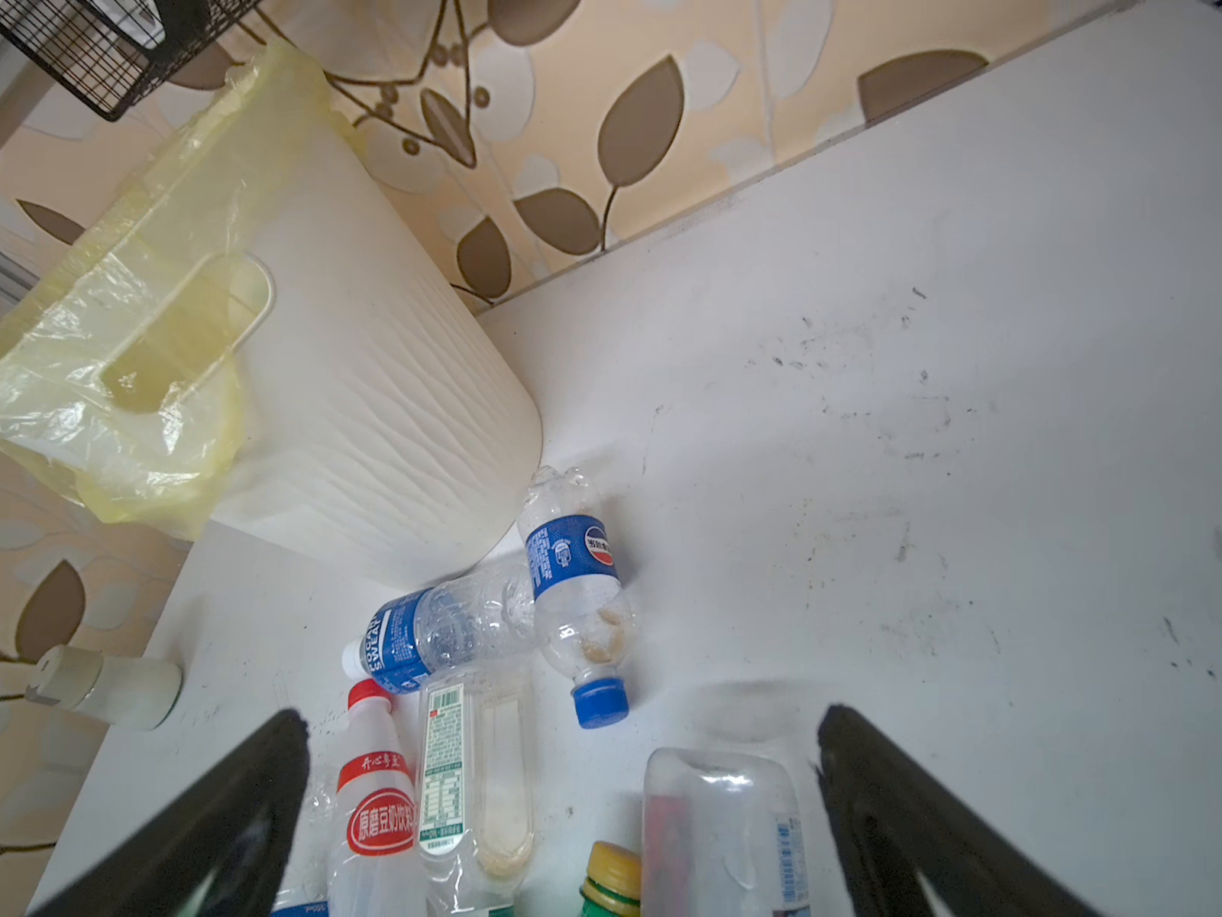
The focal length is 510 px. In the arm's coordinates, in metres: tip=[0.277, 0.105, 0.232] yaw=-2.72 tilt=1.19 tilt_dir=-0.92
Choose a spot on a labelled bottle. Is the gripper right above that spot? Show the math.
Labelled bottle: pixel (452, 625)
Spot straight below the gripper: (773, 821)
Error right in the picture ≈ -0.173 m
Error up in the picture ≈ 0.103 m
Picture right, in the arm's axes = (cos(yaw), sin(yaw)) = (cos(-2.72), sin(-2.72)) = (-0.912, -0.409)
Picture up, in the arm's axes = (-sin(yaw), cos(yaw)) = (0.409, -0.912)
Move = error right * picture right + error up * picture up = -0.173 * (-0.912, -0.409) + 0.103 * (0.409, -0.912) = (0.200, -0.023) m
Goal = tip + move = (0.277, 0.105) + (0.200, -0.023) = (0.477, 0.082) m
Distance to move = sqrt(0.200^2 + (-0.023)^2) = 0.201 m
Lined up (within 0.02 m)? 0.201 >= 0.02, so no
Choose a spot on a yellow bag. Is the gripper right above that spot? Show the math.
Yellow bag: pixel (101, 383)
Spot straight below the gripper: (773, 821)
Error right in the picture ≈ -0.204 m
Error up in the picture ≈ 0.141 m
Picture right, in the arm's axes = (cos(yaw), sin(yaw)) = (cos(-2.72), sin(-2.72)) = (-0.912, -0.409)
Picture up, in the arm's axes = (-sin(yaw), cos(yaw)) = (0.409, -0.912)
Move = error right * picture right + error up * picture up = -0.204 * (-0.912, -0.409) + 0.141 * (0.409, -0.912) = (0.244, -0.045) m
Goal = tip + move = (0.277, 0.105) + (0.244, -0.045) = (0.521, 0.060) m
Distance to move = sqrt(0.244^2 + (-0.045)^2) = 0.248 m
Lined up (within 0.02 m)? 0.248 >= 0.02, so no
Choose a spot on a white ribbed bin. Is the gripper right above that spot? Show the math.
White ribbed bin: pixel (386, 463)
Spot straight below the gripper: (773, 821)
Error right in the picture ≈ -0.178 m
Error up in the picture ≈ 0.178 m
Picture right, in the arm's axes = (cos(yaw), sin(yaw)) = (cos(-2.72), sin(-2.72)) = (-0.912, -0.409)
Picture up, in the arm's axes = (-sin(yaw), cos(yaw)) = (0.409, -0.912)
Move = error right * picture right + error up * picture up = -0.178 * (-0.912, -0.409) + 0.178 * (0.409, -0.912) = (0.235, -0.090) m
Goal = tip + move = (0.277, 0.105) + (0.235, -0.090) = (0.512, 0.015) m
Distance to move = sqrt(0.235^2 + (-0.090)^2) = 0.252 m
Lined up (within 0.02 m)? 0.252 >= 0.02, so no
